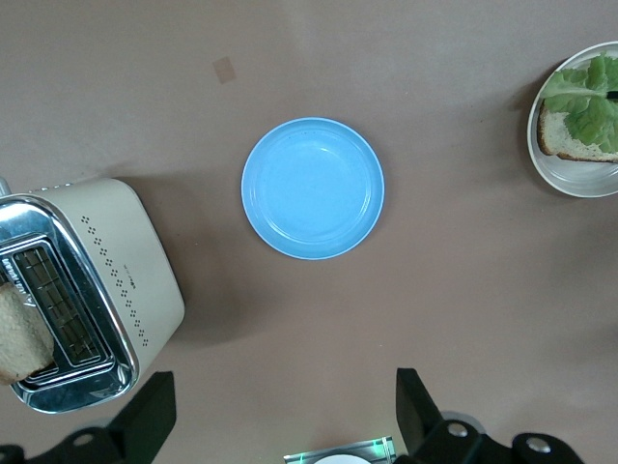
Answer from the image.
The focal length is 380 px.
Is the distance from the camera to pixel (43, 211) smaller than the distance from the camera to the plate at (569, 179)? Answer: yes
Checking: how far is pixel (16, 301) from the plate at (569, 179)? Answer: 0.710 m
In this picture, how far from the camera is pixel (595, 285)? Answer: 0.578 m
